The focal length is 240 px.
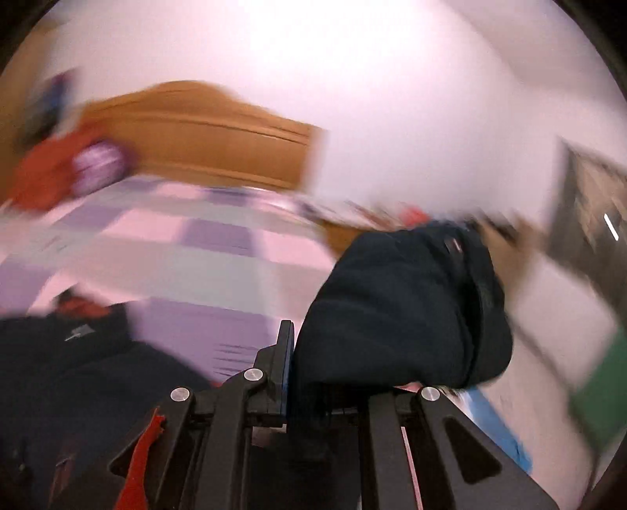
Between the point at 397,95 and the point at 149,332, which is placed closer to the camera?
the point at 149,332

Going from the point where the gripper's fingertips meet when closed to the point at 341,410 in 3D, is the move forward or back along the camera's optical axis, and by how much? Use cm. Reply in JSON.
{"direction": "back", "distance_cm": 6.2}

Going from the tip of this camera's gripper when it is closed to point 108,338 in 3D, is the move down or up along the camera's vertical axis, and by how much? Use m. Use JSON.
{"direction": "down", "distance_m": 0.084}

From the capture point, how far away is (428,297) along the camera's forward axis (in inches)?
3.26

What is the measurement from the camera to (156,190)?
1170 mm

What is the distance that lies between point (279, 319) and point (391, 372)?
0.513m

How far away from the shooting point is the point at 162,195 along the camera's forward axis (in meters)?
1.128

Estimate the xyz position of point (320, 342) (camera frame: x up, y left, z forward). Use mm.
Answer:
(-26, -4, 78)

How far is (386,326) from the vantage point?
0.248 feet

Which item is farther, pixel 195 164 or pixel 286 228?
pixel 195 164

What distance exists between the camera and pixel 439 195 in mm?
2015

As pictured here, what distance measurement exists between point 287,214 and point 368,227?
0.598 m

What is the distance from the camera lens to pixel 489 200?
7.217ft

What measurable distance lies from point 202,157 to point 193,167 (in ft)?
0.293

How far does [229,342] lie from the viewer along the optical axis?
1.452ft

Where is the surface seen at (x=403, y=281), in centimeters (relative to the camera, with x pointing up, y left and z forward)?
(-0.6, -3.6, 8.6)

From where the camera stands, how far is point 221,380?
1.164ft

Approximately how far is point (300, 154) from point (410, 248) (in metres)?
1.682

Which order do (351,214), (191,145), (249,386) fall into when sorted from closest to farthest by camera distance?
1. (249,386)
2. (191,145)
3. (351,214)

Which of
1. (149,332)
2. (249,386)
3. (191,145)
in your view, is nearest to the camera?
(249,386)

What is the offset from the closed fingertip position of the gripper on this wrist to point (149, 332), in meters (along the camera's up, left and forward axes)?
(-0.097, 0.310, 0.252)

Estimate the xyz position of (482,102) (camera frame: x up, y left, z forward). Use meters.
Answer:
(1.665, -1.802, 1.561)

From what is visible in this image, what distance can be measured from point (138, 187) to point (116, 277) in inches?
38.76

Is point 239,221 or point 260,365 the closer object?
point 260,365

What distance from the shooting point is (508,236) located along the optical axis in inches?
80.33

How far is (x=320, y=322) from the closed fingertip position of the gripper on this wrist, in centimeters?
4.6

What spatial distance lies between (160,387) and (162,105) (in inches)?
68.17
